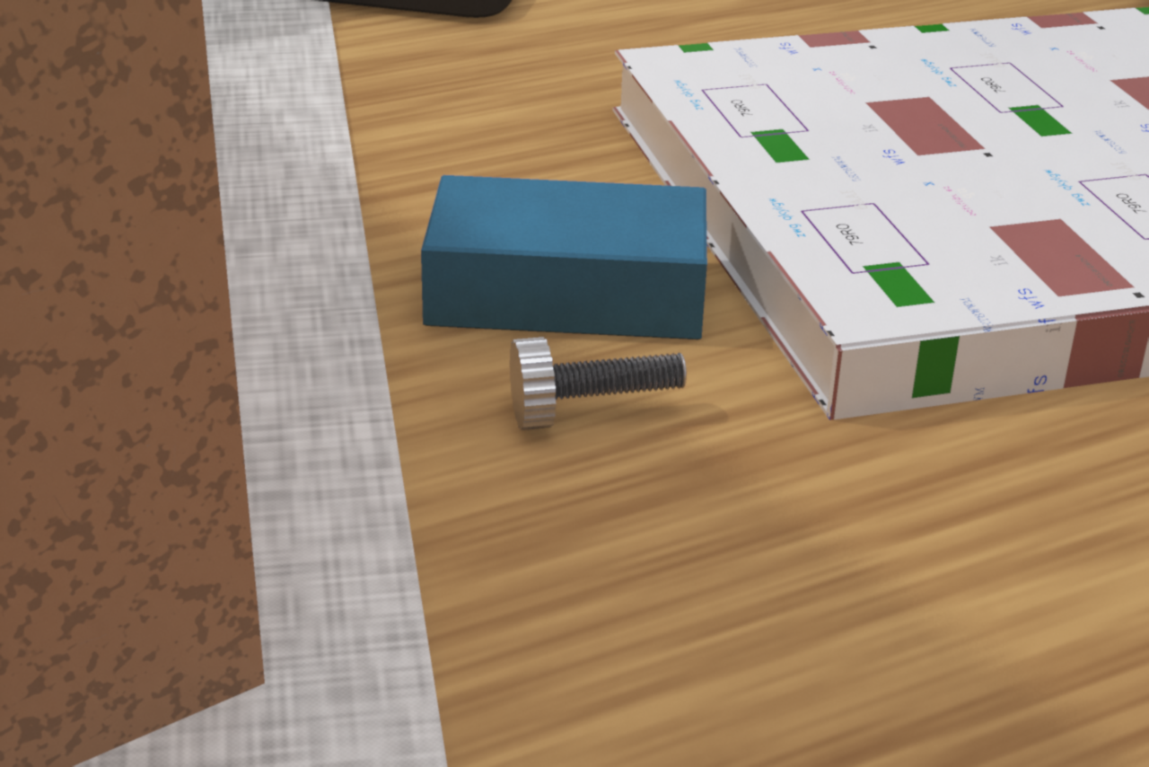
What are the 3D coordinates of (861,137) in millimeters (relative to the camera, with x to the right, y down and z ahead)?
(75, -64, 462)

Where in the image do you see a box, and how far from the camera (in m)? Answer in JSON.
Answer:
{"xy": [565, 257], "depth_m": 0.400}

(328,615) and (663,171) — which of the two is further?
(663,171)

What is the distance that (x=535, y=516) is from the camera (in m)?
0.35

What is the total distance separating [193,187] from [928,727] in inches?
6.02

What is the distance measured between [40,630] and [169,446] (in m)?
0.04

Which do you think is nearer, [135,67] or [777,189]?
[135,67]

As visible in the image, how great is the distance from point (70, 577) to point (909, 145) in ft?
0.87

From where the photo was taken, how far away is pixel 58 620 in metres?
0.27

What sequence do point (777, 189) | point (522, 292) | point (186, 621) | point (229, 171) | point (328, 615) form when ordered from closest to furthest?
point (186, 621), point (328, 615), point (522, 292), point (777, 189), point (229, 171)

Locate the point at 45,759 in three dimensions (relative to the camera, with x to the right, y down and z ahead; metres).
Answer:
(-0.085, 0.060, 0.285)

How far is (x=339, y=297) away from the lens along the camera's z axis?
41.9 centimetres

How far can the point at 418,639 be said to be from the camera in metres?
0.32

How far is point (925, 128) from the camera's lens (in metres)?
0.47

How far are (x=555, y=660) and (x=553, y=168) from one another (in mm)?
200

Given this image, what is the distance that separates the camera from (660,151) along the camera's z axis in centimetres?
48.5

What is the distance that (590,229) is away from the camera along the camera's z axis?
0.41m

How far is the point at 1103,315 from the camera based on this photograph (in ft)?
1.28
